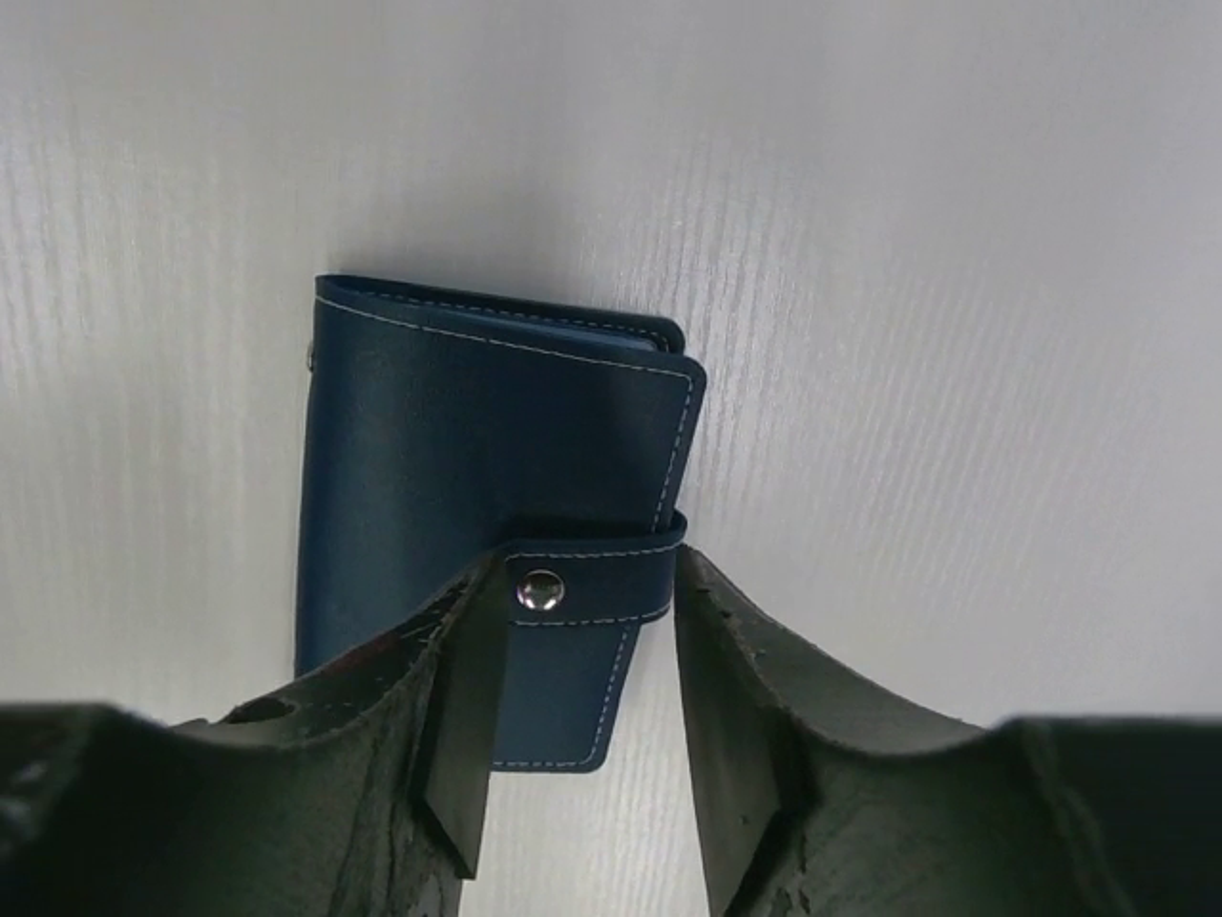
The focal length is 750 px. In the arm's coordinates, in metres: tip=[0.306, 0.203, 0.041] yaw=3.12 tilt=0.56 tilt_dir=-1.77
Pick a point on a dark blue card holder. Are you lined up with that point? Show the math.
Dark blue card holder: pixel (478, 425)
Going straight down, the gripper lands at: (589, 556)
Gap right in the picture: about -0.022 m
Gap up in the picture: about 0.028 m
Picture right, in the arm's axes = (cos(yaw), sin(yaw)) = (cos(3.12), sin(3.12)) = (-1.000, 0.022)
Picture up, in the arm's axes = (-sin(yaw), cos(yaw)) = (-0.022, -1.000)
Move = gap right * picture right + gap up * picture up = -0.022 * (-1.000, 0.022) + 0.028 * (-0.022, -1.000) = (0.021, -0.028) m
Target = tip + move = (0.306, 0.203) + (0.021, -0.028) = (0.327, 0.175) m
Length of the move = sqrt(0.021^2 + (-0.028)^2) = 0.035 m
Lined up (within 0.02 m)? 0.035 >= 0.02, so no
